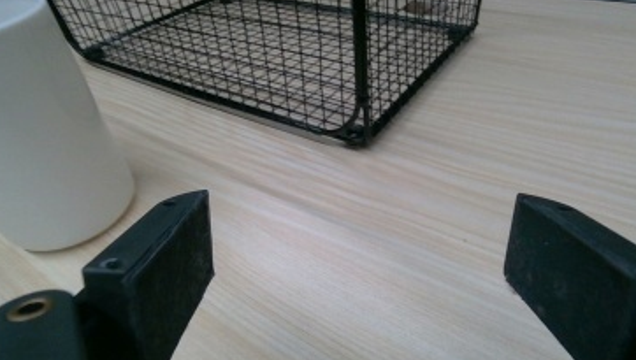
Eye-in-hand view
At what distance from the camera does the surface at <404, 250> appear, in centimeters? Looks like 17.4 centimeters.
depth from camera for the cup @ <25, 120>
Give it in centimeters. 14.8 centimeters from the camera.
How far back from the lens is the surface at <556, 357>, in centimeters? The depth is 13.4 centimeters.
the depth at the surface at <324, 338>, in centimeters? Looks like 14.6 centimeters.
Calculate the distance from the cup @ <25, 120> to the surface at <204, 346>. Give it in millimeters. Somewhere around 112 millimeters.
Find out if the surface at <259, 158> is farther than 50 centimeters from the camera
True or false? false
